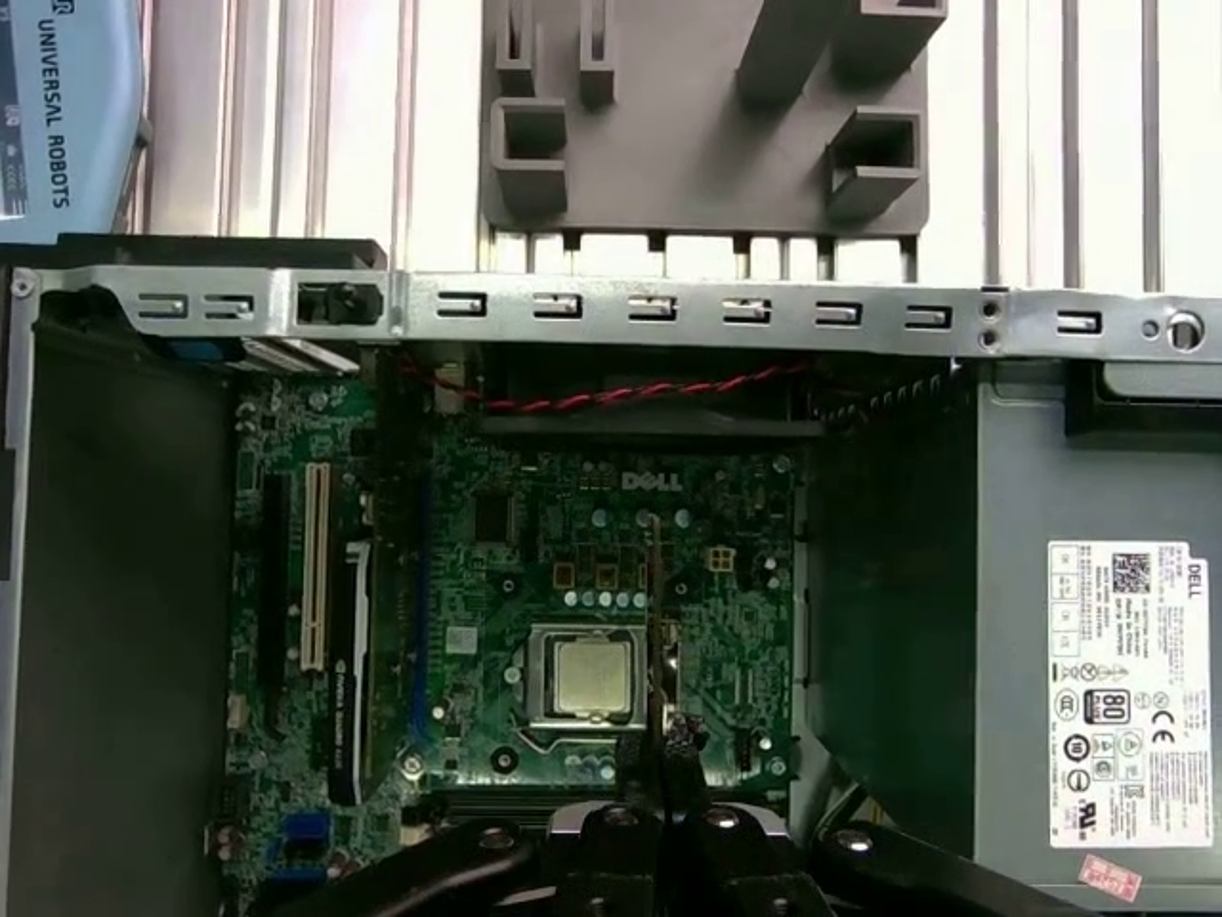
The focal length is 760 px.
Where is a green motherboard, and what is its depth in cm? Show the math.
Pixel: (447, 591)
Edge pixels: (231, 643), (791, 655)
Span in the image = √((791 - 231)² + (655 - 643)²) = 560 px
Physical span ≈ 24.2 cm
Distance from the camera = focal length · physical span / span in the image = 760 · 24.2 / 560 = 32.8 cm
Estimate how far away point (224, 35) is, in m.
0.34
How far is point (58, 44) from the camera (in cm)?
30.9
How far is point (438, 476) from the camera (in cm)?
33.0
